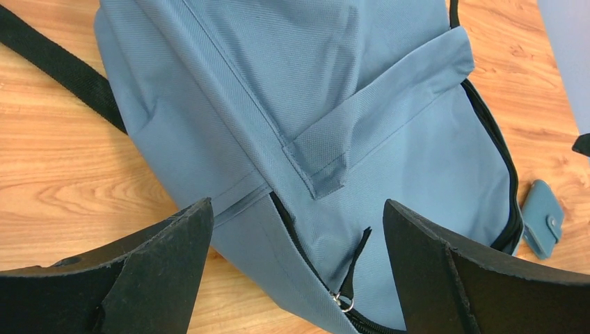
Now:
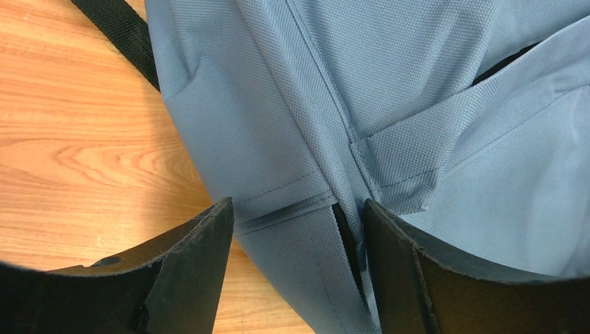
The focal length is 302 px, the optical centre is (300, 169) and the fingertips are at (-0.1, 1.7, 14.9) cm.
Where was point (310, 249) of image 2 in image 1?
[261, 230]
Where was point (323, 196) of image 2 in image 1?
[262, 188]
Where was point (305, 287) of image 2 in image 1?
[260, 260]
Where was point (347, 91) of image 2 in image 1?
[273, 109]
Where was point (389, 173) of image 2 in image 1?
[314, 164]
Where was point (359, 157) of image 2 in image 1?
[291, 156]
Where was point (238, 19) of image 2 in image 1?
[182, 67]
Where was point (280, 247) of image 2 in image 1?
[238, 234]
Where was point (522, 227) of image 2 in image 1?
[431, 196]
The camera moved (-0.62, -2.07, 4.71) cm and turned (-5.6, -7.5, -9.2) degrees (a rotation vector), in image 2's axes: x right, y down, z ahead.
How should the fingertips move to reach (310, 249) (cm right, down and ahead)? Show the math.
Same point in image 1: (261, 230)
Lens distortion: small
Corrected for the turn = (261, 230) rotated by (5.6, 7.5, 9.2) degrees = (294, 196)
Parallax in y = 196 - 249 = -53 px
Pixels from centre = 196 - 169 = 27 px
Depth = (focal length * move down - pixels from centre * move ahead) / parallax = (302 * (-2.07) - 27 * 4.71) / (-53) = (-625.14 - 127.17) / (-53) = -752.31 / (-53) = 14.2 cm
Right of the camera = (x - centre x) * depth / focal length = (310 - 300) * 14.2 / 302 = 0.5 cm
Down from the camera = (y - centre y) * depth / focal length = (249 - 169) * 14.2 / 302 = 3.8 cm
Offset = (right, down, depth) - fingertips = (0.5, 3.8, 14.2) - (-0.1, 1.7, 14.9) = (0.6, 2.1, -0.7) cm
Between the fingers? yes
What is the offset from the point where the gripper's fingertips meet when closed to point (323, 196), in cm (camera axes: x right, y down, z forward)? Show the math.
Same point in image 1: (262, 188)
Lens distortion: small
Corrected for the turn = (262, 188) rotated by (5.6, 7.5, 9.2) degrees = (301, 155)
Parallax in y = 155 - 196 = -41 px
Pixels from centre = 155 - 169 = -14 px
Depth = (focal length * move down - pixels from centre * move ahead) / parallax = (302 * (-2.07) - (-14) * 4.71) / (-41) = (-625.14 - (-65.94)) / (-41) = -559.2 / (-41) = 13.6 cm
Right of the camera = (x - centre x) * depth / focal length = (323 - 300) * 13.6 / 302 = 1.0 cm
Down from the camera = (y - centre y) * depth / focal length = (196 - 169) * 13.6 / 302 = 1.2 cm
Offset = (right, down, depth) - fingertips = (1.0, 1.2, 13.6) - (-0.1, 1.7, 14.9) = (1.1, -0.5, -1.3) cm
Between the fingers? maybe
